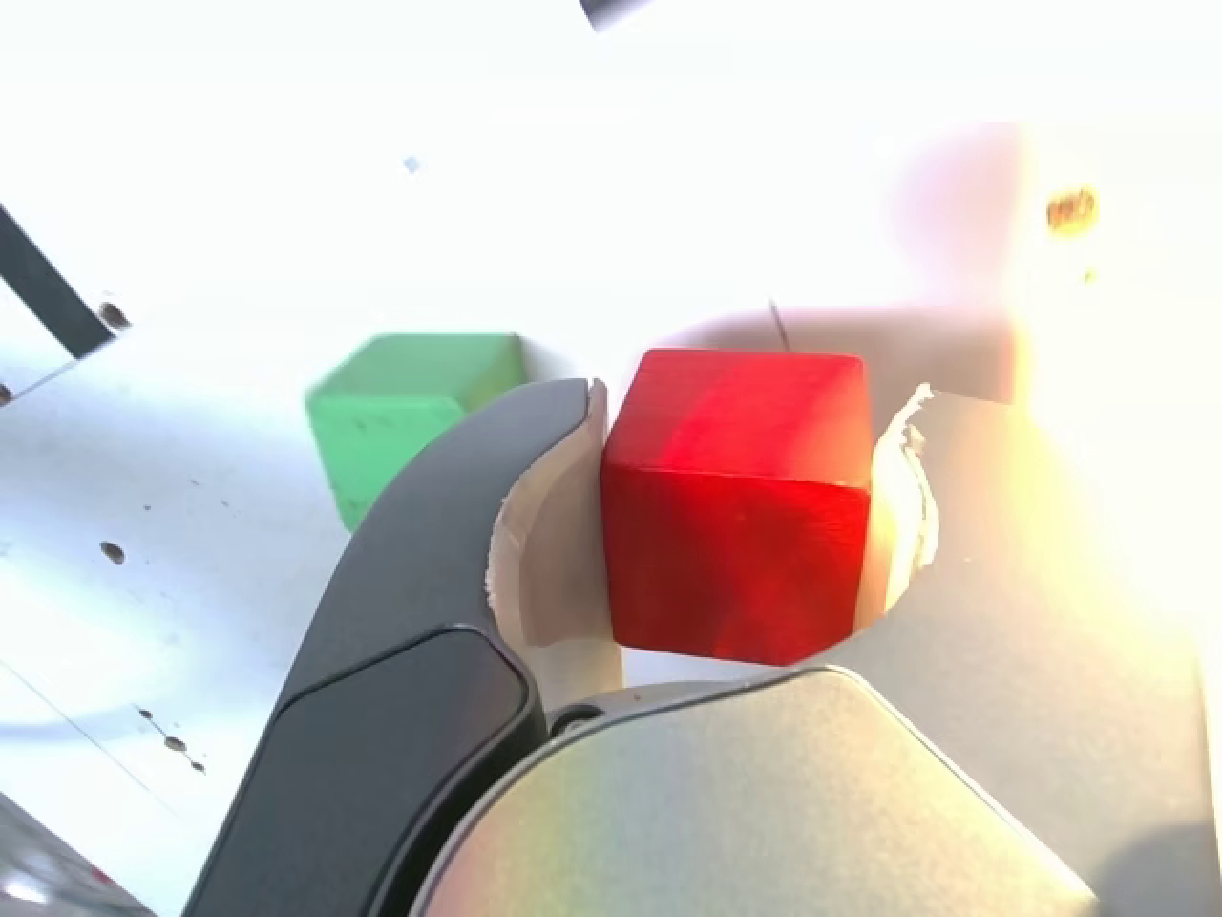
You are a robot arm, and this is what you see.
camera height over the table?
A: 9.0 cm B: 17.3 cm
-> B
